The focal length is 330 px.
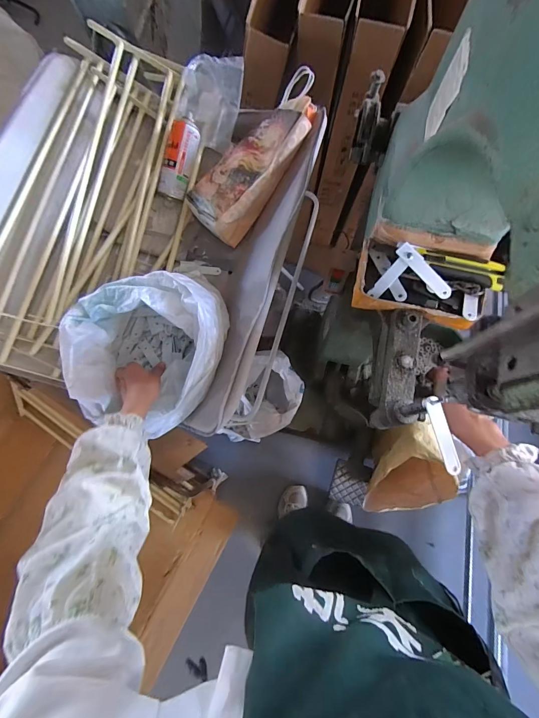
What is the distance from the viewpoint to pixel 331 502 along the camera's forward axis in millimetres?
1237

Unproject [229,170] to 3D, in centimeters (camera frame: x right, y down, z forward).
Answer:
(-8.6, -40.6, 71.4)

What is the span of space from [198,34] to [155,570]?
7.707 feet

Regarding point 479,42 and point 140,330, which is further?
point 140,330

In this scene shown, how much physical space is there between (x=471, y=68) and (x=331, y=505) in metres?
1.233

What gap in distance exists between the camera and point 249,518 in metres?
1.277

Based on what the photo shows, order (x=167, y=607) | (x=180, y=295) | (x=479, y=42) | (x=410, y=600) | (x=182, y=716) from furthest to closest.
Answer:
(x=167, y=607), (x=180, y=295), (x=410, y=600), (x=479, y=42), (x=182, y=716)

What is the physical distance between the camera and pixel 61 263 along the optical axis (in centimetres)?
71.2

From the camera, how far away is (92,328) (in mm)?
575

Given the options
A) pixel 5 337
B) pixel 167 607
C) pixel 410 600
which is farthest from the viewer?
pixel 167 607

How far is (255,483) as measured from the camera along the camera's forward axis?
1324mm

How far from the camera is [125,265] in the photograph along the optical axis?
728mm

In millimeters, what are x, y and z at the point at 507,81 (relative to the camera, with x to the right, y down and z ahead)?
(180, -210, 252)

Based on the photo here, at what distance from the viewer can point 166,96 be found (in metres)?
0.798

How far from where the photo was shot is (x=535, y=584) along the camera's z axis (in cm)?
33.2

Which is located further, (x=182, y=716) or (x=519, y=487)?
(x=519, y=487)

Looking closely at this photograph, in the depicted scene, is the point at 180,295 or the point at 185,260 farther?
the point at 185,260

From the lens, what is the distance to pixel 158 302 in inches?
21.80

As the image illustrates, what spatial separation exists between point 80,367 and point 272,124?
2.056 feet

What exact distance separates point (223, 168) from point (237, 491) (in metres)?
1.101

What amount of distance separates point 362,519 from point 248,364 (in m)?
1.024

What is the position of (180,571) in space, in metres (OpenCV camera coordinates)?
(-0.303, 0.722, 1.130)

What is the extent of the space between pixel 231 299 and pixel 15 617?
596mm
